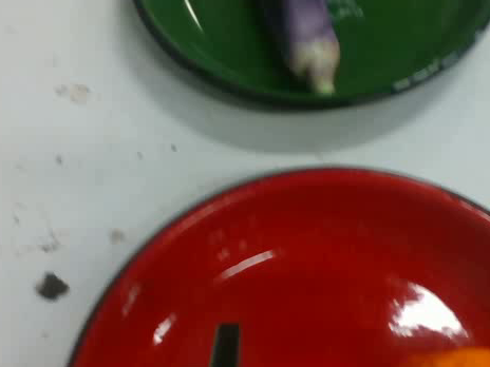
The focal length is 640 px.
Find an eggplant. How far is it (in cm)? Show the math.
Position in the image: (291, 0)
Opposite edges: (274, 38), (332, 24)
Apparent size = √((332 − 274)² + (38 − 24)²) = 60 px
True size ≈ 3.3 cm
Distance from the camera = focal length × true size ÷ apparent size = 640 × 3.3 ÷ 60 = 35.2 cm
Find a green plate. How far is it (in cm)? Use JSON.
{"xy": [404, 26], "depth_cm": 37.5}
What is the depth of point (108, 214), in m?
0.342
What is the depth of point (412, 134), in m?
0.356
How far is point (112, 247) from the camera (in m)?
0.335
